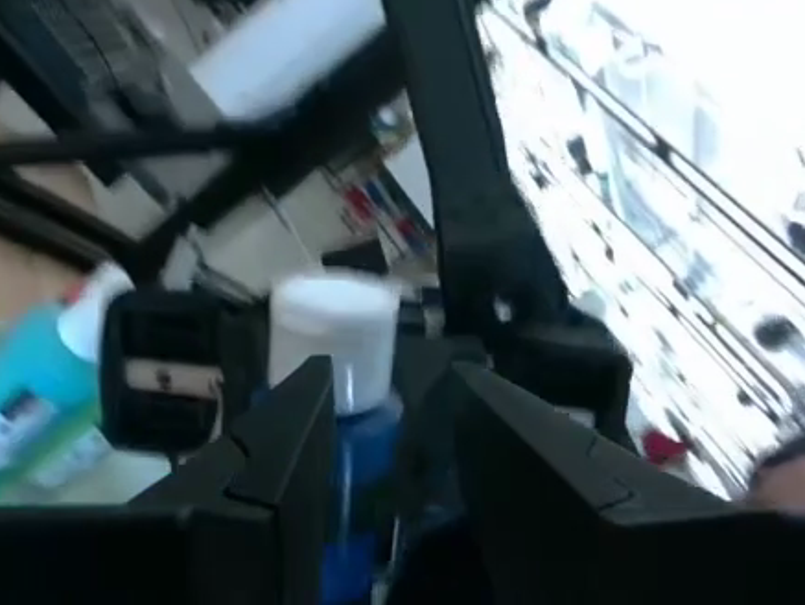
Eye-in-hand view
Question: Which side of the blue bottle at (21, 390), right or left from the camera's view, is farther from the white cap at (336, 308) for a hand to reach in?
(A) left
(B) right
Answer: (A) left

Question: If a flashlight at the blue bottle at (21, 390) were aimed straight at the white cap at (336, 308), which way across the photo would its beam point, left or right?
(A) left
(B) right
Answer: (B) right

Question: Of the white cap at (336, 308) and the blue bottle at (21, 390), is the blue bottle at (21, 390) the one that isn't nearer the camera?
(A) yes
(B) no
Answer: (A) yes

